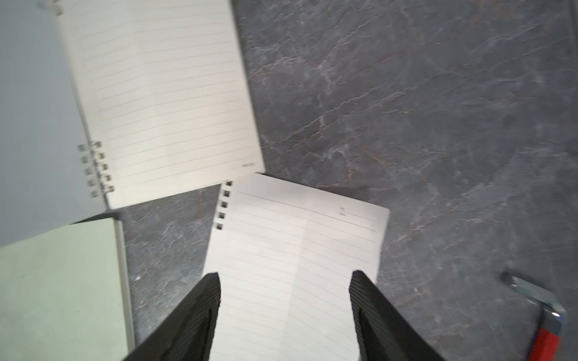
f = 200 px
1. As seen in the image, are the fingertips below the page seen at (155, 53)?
yes
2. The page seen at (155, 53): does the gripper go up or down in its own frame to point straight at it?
up
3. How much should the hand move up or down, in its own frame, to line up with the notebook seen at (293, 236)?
down by 40 mm
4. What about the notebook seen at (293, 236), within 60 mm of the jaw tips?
no
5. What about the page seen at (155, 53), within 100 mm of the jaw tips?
no
